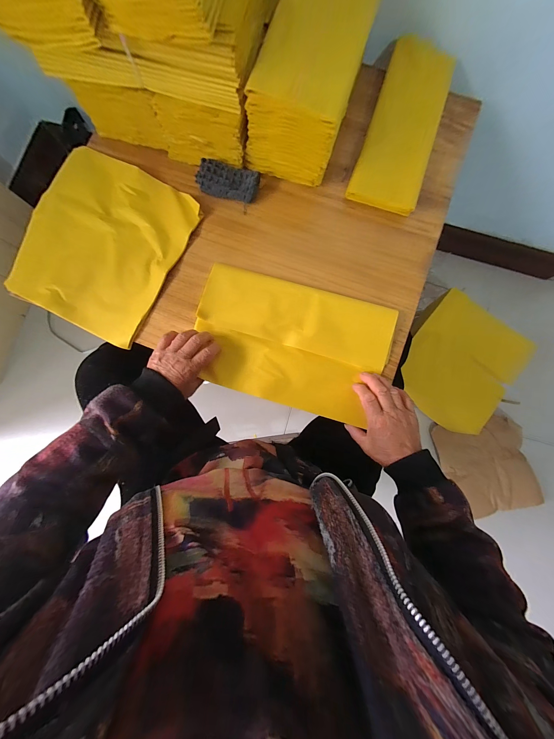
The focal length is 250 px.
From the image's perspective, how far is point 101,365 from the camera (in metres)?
0.44

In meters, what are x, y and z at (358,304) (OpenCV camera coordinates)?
(0.136, -0.108, 0.416)

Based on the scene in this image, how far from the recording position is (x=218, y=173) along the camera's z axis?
0.43 m

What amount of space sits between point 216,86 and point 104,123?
24.9 centimetres

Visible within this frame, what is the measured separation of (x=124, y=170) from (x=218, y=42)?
258 mm

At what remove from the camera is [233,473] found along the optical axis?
0.29 meters

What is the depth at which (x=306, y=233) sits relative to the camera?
0.45 metres

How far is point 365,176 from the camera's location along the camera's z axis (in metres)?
0.44

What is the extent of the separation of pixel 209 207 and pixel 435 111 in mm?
427

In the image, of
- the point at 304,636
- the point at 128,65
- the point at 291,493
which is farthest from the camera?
the point at 128,65

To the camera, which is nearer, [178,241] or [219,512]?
[219,512]

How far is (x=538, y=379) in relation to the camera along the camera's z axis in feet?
3.83

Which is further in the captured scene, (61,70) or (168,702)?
(61,70)

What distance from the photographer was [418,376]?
2.430 feet

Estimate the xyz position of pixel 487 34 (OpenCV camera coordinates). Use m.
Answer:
(0.636, -1.012, 0.758)

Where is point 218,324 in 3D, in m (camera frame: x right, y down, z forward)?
(-0.099, -0.076, 0.419)

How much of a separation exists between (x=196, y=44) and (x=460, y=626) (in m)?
0.63

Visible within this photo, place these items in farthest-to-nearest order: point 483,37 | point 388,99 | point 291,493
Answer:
point 483,37 → point 388,99 → point 291,493

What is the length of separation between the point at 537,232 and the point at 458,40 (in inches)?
26.19

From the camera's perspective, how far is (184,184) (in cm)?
45.7

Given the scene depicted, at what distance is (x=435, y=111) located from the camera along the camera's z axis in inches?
17.18

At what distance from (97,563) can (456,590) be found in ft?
1.14

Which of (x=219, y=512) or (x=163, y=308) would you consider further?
(x=163, y=308)
